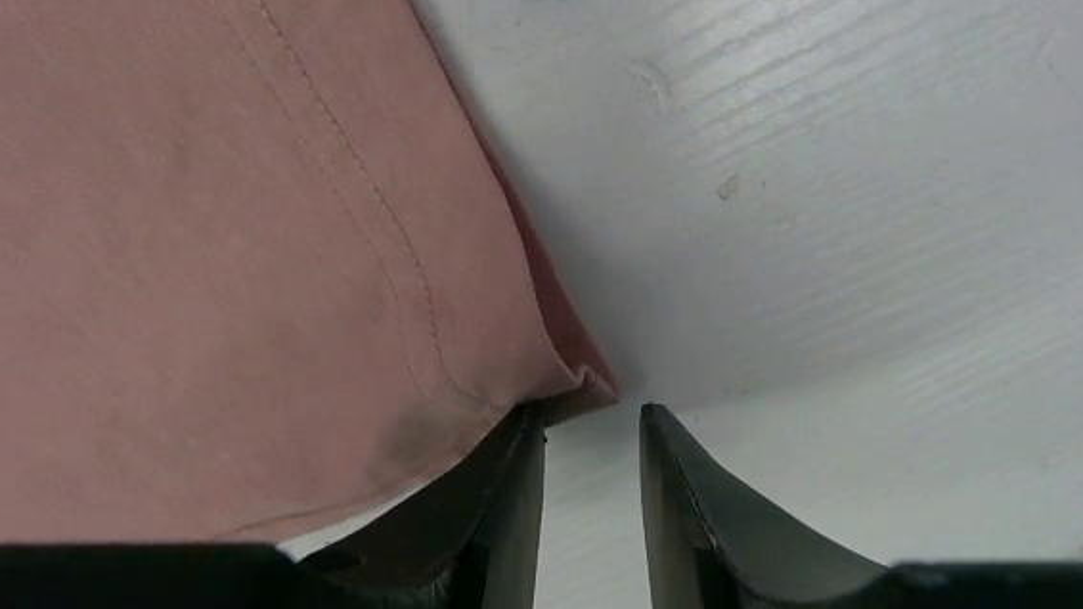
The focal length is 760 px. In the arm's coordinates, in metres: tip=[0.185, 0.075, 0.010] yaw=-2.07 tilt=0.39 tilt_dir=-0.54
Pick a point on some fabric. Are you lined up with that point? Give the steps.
Fabric: at (261, 299)
Going straight down, the gripper lands at: (589, 412)
Gap right in the image: about -0.060 m
Gap up in the image: about 0.027 m
Image right, in the arm's axes = (cos(yaw), sin(yaw)) = (cos(-2.07), sin(-2.07)) = (-0.479, -0.878)
Image up, in the arm's axes = (-sin(yaw), cos(yaw)) = (0.878, -0.479)
Move = gap right * image right + gap up * image up = -0.060 * (-0.479, -0.878) + 0.027 * (0.878, -0.479) = (0.052, 0.040) m
Goal = tip + move = (0.185, 0.075) + (0.052, 0.040) = (0.237, 0.115) m
Distance to move = sqrt(0.052^2 + 0.040^2) = 0.066 m
Lined up (within 0.02 m)? 0.066 >= 0.02, so no
